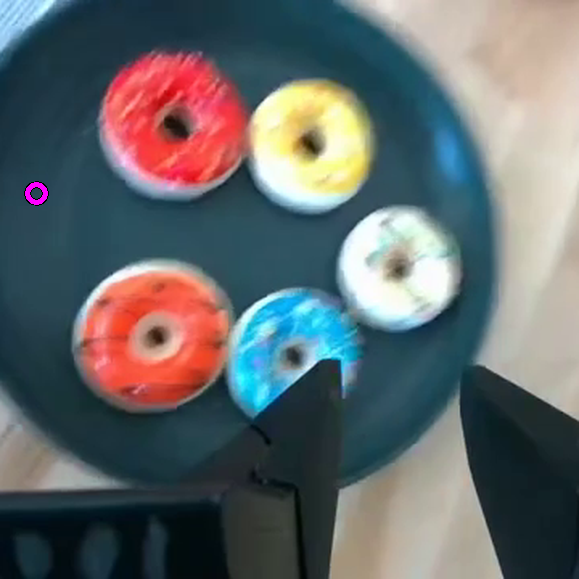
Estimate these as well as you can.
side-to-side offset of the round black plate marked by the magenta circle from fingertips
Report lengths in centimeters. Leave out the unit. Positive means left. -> +12.6
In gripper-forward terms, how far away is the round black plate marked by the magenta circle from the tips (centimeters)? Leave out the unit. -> 8.8
